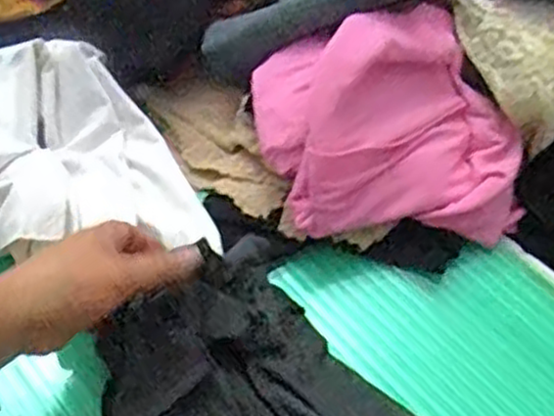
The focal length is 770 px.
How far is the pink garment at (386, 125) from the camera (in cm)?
58.3
